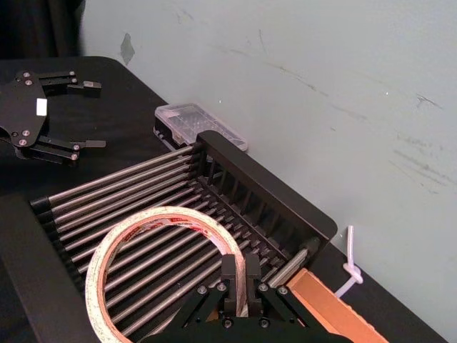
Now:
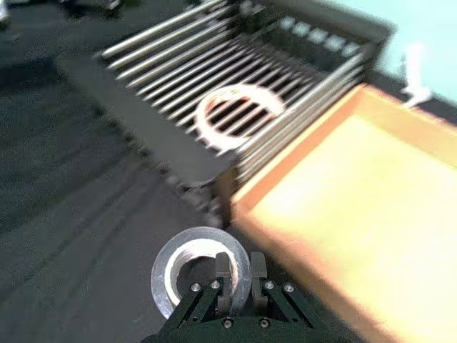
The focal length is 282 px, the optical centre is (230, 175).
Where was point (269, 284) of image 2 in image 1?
on the gripper
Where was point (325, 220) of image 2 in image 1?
out of view
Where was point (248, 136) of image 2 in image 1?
hidden
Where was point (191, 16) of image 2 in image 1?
[152, 164]
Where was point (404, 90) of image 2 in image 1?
[342, 265]
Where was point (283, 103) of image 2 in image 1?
hidden
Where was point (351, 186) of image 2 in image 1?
out of view
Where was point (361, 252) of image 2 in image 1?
out of view
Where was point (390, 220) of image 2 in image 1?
out of view
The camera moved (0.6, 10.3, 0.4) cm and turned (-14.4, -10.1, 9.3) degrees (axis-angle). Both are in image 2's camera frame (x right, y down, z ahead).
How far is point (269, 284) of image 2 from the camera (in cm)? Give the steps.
Match in image 1: it moves with the camera, so can't triangulate
Estimated depth ≈ 15.9 cm
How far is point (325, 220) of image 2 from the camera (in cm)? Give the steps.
Match in image 1: out of view, so can't triangulate
Estimated depth ≈ 24.8 cm
